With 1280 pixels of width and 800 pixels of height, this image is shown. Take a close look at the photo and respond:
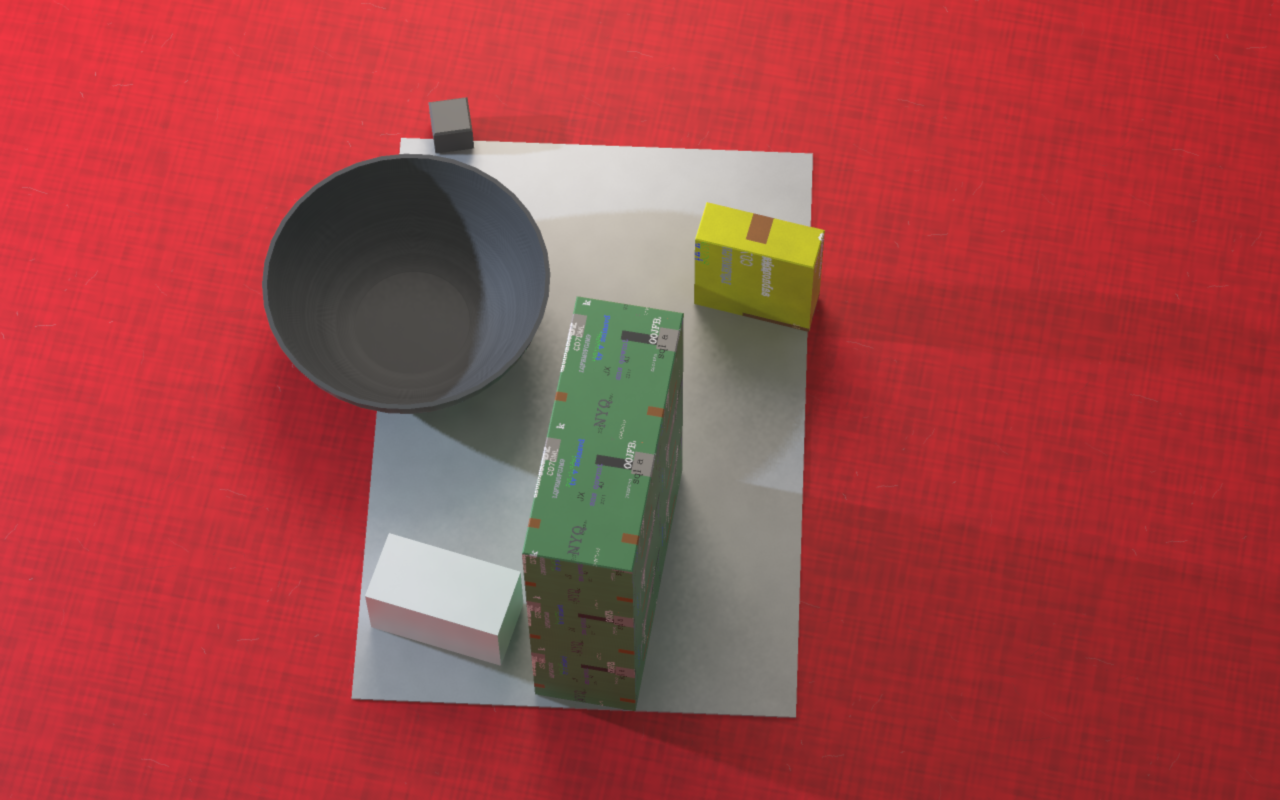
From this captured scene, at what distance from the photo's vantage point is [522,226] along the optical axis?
2.194m

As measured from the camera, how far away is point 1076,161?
2271mm

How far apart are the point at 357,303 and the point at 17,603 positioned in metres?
0.284

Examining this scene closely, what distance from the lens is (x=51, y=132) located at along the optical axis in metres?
2.286

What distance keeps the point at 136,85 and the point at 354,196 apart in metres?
0.189

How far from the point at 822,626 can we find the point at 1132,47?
1.506 feet

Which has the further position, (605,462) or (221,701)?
(221,701)

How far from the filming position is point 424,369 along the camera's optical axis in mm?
2203

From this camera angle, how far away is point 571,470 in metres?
1.941

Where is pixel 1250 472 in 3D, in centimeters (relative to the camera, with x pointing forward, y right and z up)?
(217.5, 37.6, -4.5)

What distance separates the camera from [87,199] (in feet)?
7.428

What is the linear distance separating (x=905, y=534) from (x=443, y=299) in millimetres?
328

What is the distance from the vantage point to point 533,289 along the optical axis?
7.177 ft

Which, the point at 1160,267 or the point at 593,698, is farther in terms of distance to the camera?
the point at 1160,267

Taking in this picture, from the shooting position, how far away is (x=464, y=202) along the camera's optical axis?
221.8 centimetres

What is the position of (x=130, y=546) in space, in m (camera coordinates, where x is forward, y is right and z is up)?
(2.158, -0.312, -0.090)
